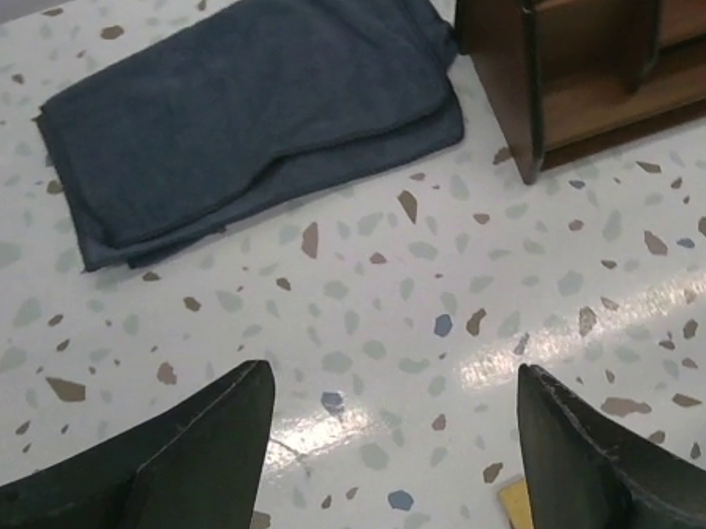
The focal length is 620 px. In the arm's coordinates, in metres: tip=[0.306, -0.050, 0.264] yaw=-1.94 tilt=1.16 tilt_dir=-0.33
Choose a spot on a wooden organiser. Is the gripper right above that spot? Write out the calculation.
Wooden organiser: pixel (612, 62)
Spot straight below the gripper: (439, 434)
Error right in the picture ~ 0.119 m
Error up in the picture ~ 0.239 m
Picture right, in the arm's axes = (cos(yaw), sin(yaw)) = (cos(-1.94), sin(-1.94)) = (-0.361, -0.933)
Picture up, in the arm's axes = (-sin(yaw), cos(yaw)) = (0.933, -0.361)
Move = error right * picture right + error up * picture up = 0.119 * (-0.361, -0.933) + 0.239 * (0.933, -0.361) = (0.180, -0.197) m
Goal = tip + move = (0.306, -0.050) + (0.180, -0.197) = (0.486, -0.247) m
Length of the move = sqrt(0.180**2 + (-0.197)**2) = 0.267 m
Lined up (within 0.02 m)? 0.267 >= 0.02, so no
